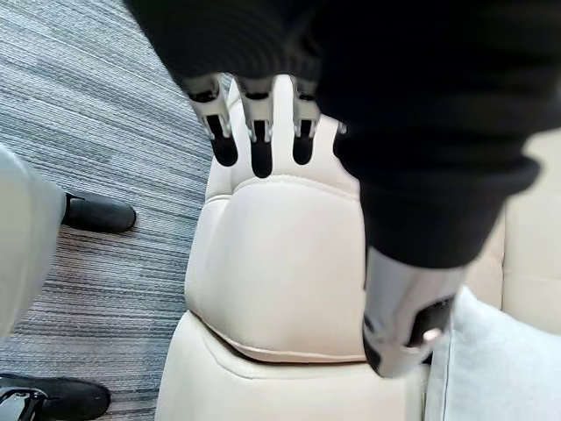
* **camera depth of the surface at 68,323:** 19.3 inches.
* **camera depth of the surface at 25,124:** 18.9 inches.
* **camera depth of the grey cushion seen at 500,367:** 12.7 inches.
